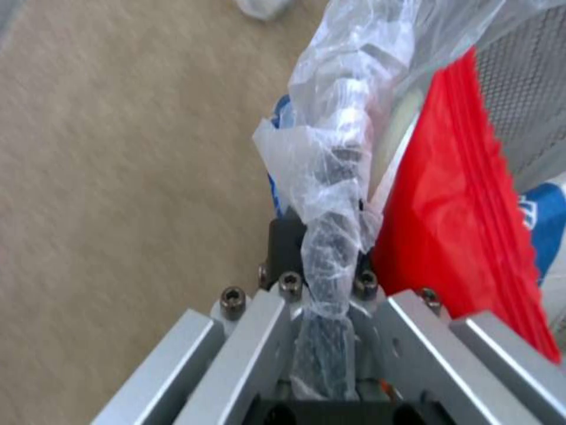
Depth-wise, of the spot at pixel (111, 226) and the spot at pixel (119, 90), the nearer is the spot at pixel (111, 226).
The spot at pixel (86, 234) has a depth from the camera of 14.1 in.
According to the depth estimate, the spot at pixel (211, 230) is 15.4 in from the camera.
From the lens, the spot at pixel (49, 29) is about 16.9 in away.
